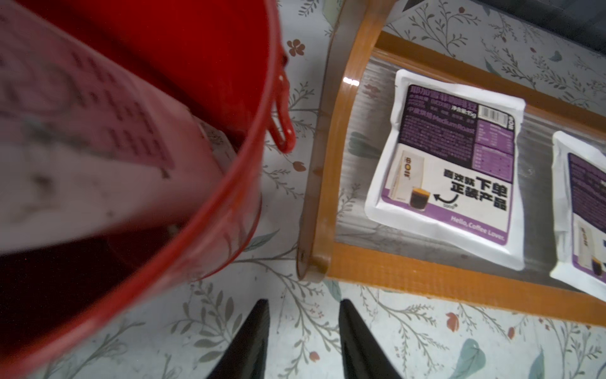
Question: Quick one: is the purple bag under 20 cm wide? Return a boolean.
Answer: true

Question: How far away from the viewer does the purple bag sit?
Answer: 14.2 cm

